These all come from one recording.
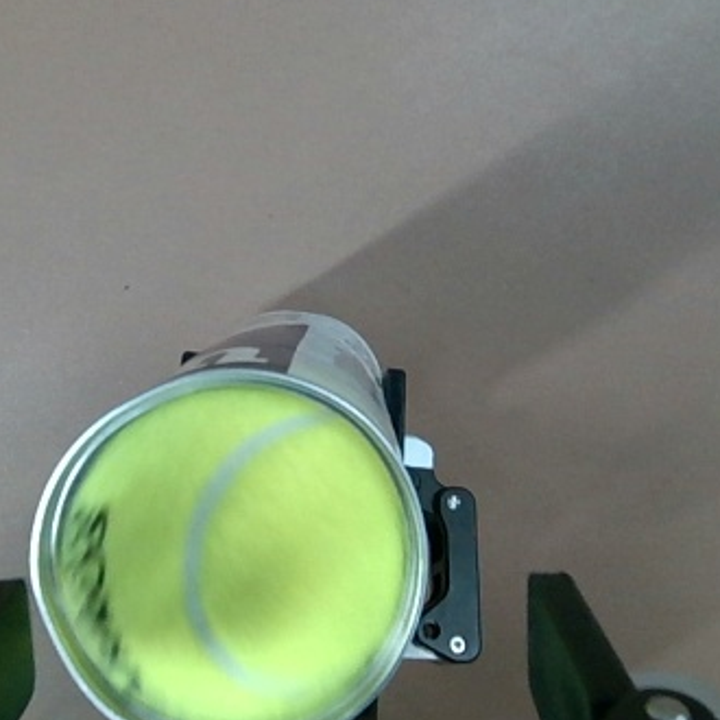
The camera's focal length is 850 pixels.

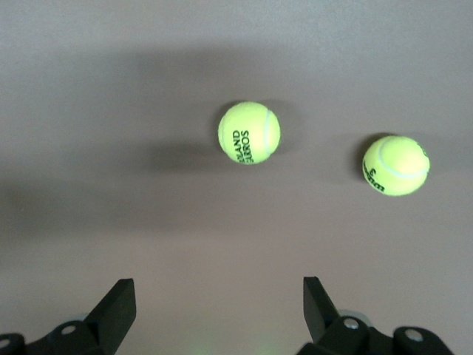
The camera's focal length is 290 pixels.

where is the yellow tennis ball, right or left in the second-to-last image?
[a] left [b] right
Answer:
a
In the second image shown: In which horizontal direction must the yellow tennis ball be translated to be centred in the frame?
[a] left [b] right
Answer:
a
